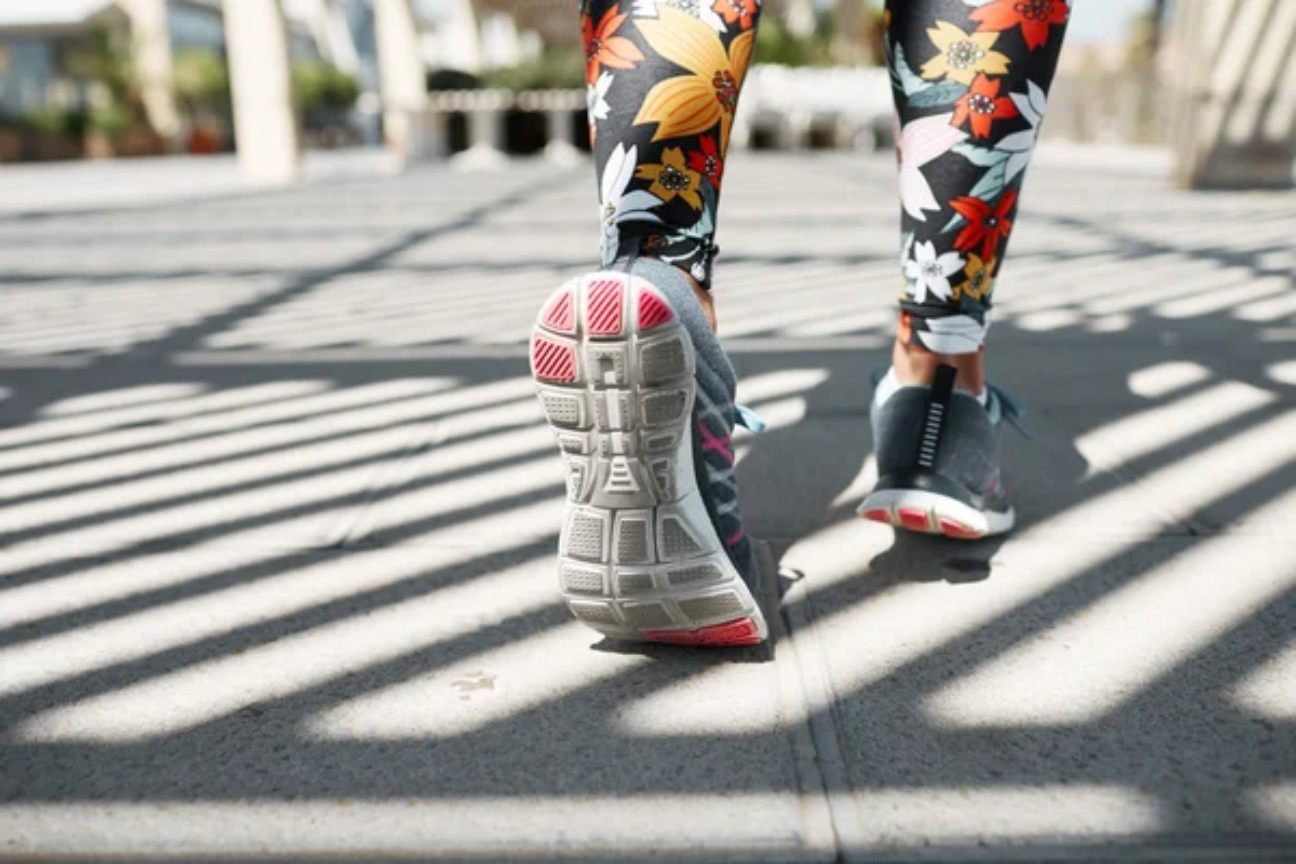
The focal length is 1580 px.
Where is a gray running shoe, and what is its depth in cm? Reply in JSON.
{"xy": [644, 459], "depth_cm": 91.6}
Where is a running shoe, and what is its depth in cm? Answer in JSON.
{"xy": [940, 459], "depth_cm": 109.4}
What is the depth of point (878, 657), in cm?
97.5
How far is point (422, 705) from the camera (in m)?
0.929
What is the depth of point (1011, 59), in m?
1.052
